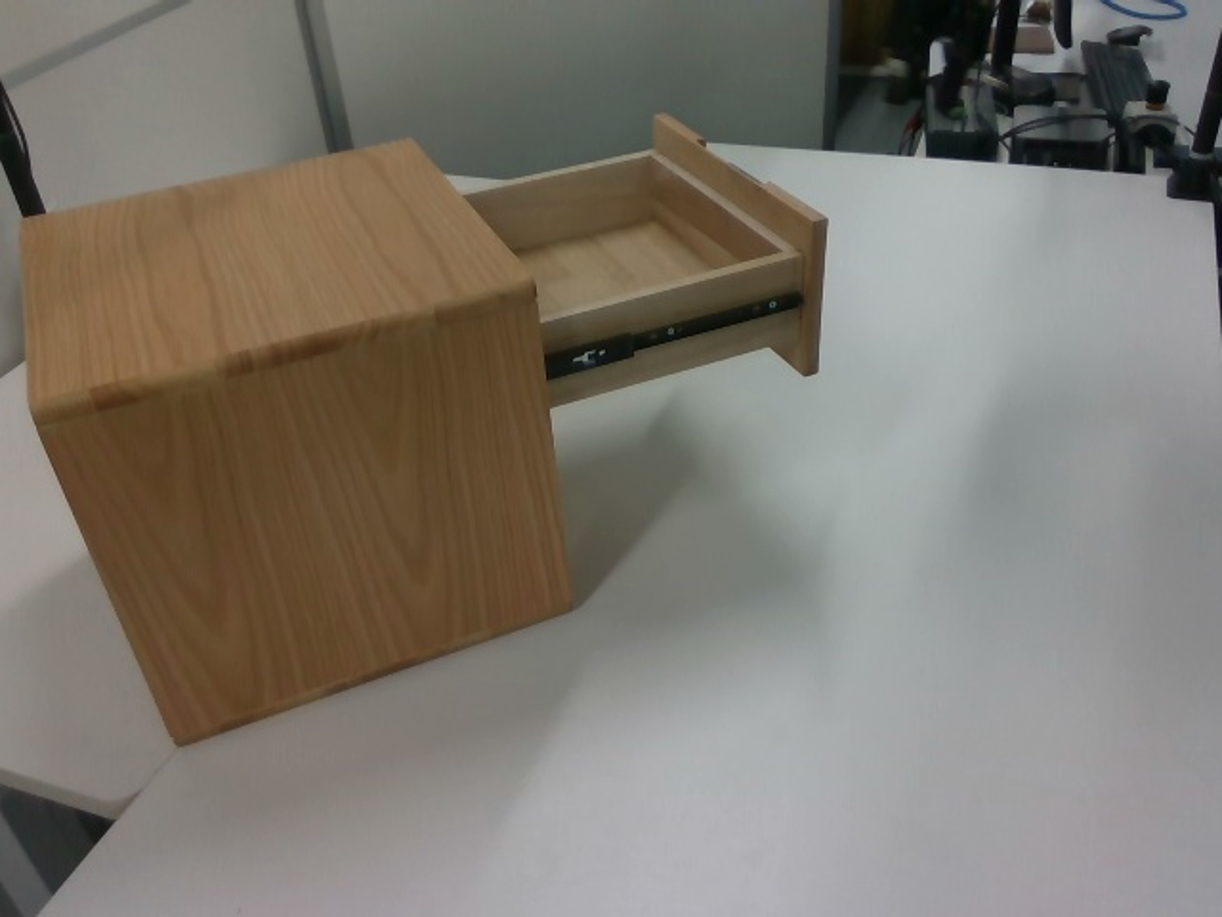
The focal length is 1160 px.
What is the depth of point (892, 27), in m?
1.033
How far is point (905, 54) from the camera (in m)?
1.030
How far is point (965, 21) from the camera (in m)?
1.072
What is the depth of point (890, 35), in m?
1.036
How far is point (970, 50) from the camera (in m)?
1.105
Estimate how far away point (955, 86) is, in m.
1.122
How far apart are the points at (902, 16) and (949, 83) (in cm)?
12.7
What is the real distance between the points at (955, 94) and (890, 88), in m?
0.101
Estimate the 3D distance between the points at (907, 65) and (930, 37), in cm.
3.0
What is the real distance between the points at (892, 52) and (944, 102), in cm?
12.1
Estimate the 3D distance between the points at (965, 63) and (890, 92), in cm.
10.6
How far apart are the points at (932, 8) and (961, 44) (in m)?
0.074
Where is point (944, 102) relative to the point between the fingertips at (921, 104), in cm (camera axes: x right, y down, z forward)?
3.0, -1.1, 2.9
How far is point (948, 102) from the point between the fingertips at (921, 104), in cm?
4.4
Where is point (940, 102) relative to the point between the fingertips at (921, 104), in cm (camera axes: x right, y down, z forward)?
2.7, -1.2, 3.2
